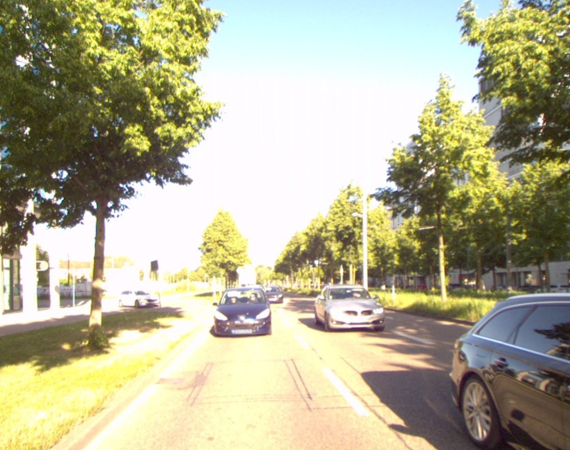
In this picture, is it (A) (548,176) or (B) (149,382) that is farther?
(A) (548,176)

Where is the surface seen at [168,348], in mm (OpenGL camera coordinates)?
(-2826, -2967, -10709)

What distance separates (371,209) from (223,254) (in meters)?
18.4

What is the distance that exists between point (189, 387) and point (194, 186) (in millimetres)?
7573

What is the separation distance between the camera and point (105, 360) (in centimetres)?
979

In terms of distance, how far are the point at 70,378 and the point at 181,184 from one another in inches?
294

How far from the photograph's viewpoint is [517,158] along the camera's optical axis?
13240 mm

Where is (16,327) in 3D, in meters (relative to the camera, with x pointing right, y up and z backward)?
(-11.54, -4.34, -18.71)

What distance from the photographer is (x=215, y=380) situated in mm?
8035

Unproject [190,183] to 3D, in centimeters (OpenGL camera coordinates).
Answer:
(-287, 121, -1407)

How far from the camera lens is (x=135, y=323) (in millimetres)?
18710

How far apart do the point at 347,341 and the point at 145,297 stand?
2504 centimetres

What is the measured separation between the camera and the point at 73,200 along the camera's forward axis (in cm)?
1116

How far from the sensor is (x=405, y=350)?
427 inches

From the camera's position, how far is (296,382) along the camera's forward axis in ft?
25.3

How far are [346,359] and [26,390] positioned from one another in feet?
20.1

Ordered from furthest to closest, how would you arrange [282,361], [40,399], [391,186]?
[391,186], [282,361], [40,399]

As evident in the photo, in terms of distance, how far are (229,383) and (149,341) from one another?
567 centimetres

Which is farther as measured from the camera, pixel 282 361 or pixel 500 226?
pixel 500 226

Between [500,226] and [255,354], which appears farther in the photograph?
[500,226]

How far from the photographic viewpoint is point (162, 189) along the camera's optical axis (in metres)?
14.1

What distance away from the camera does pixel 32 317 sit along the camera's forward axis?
2393 centimetres

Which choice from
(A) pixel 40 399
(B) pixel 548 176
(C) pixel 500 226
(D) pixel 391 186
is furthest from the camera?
(C) pixel 500 226
